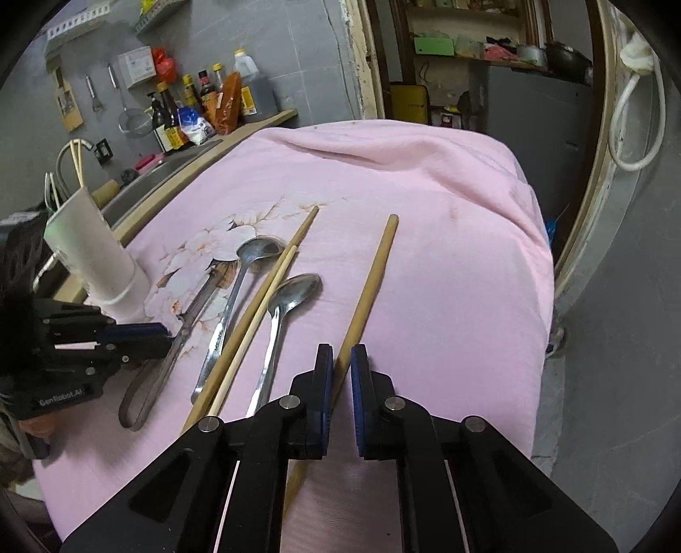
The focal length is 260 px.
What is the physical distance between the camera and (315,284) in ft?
0.569

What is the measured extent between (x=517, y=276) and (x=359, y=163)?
0.705 ft

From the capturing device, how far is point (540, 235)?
165mm

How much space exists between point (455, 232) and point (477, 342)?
0.302ft

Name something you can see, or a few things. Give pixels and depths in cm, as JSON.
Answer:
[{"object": "lone round wooden chopstick", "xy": [370, 280], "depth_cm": 16.9}]

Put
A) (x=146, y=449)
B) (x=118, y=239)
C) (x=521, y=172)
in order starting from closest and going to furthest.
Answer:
(x=146, y=449) → (x=521, y=172) → (x=118, y=239)

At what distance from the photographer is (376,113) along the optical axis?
0.617 meters

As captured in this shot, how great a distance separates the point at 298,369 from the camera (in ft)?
0.460

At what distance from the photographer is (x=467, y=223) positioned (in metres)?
0.184

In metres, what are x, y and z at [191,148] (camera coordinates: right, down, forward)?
(-0.457, -0.424, 0.643)

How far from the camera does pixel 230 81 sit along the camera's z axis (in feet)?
1.784

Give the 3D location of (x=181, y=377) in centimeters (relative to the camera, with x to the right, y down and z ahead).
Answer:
(-10.8, 6.5, 15.0)

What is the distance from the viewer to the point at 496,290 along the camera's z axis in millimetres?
142

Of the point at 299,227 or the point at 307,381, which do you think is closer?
the point at 307,381

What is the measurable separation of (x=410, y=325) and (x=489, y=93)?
1014mm

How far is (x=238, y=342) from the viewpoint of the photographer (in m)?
0.161

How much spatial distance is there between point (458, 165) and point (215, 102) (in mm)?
871

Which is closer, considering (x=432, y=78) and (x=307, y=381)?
(x=307, y=381)
